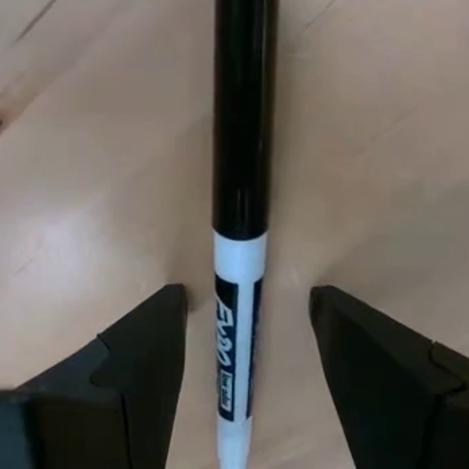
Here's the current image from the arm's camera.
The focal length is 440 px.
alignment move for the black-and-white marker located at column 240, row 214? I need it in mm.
Left by 6 mm, up by 29 mm
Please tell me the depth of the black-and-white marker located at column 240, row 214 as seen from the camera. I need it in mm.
85 mm
